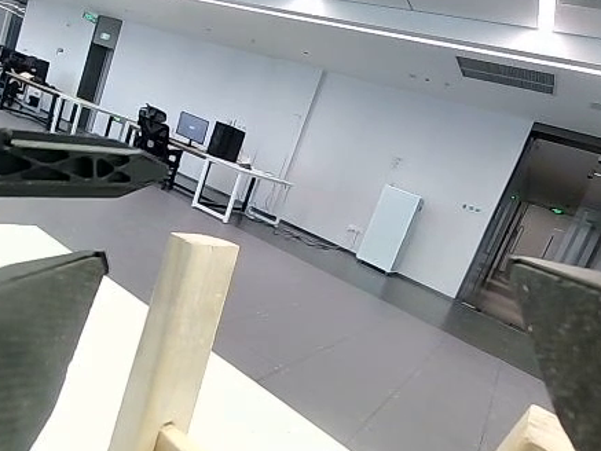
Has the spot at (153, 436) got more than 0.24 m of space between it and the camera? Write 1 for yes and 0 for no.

0

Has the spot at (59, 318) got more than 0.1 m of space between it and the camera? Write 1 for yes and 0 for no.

0

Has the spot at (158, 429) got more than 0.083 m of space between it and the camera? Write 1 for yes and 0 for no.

1

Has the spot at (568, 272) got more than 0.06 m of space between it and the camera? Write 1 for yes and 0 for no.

1

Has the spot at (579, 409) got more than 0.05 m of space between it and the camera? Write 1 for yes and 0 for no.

1

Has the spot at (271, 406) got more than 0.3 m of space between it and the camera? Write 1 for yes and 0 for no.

1

